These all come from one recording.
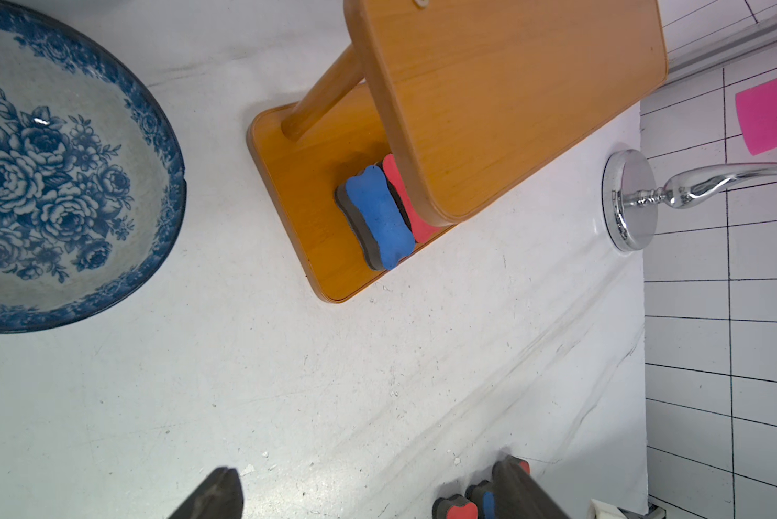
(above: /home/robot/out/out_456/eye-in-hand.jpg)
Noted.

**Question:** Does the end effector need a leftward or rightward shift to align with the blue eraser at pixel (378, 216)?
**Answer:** Right.

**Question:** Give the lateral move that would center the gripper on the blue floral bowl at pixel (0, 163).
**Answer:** Left by 16.8cm.

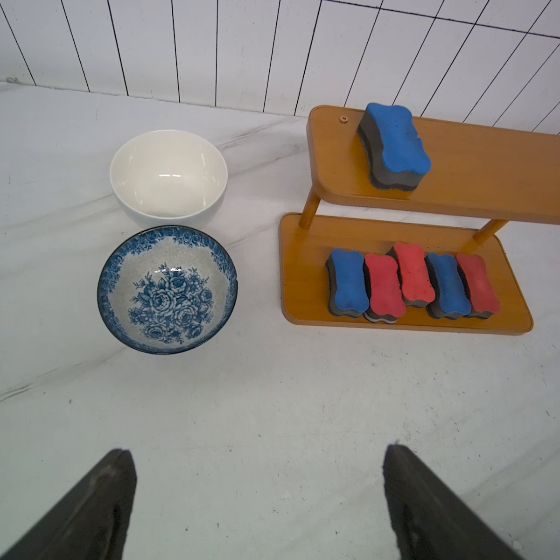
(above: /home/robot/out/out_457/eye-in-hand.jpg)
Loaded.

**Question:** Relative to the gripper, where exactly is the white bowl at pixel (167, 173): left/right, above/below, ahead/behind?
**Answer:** Left by 9.6cm, up by 2.7cm, forward by 32.0cm.

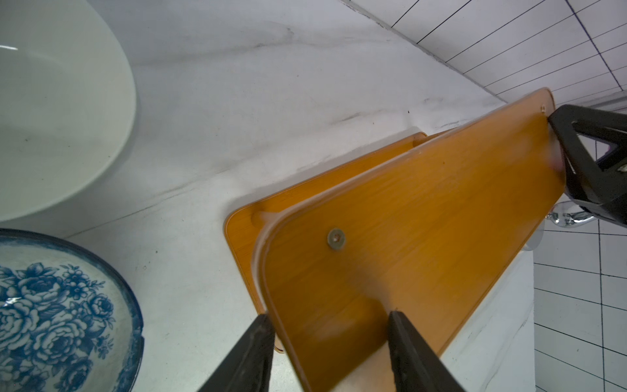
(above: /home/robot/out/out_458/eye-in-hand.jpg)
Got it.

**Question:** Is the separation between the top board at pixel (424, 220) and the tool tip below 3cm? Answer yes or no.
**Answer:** No.

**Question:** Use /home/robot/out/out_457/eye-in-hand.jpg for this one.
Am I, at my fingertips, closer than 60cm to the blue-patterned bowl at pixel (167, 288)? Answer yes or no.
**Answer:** Yes.

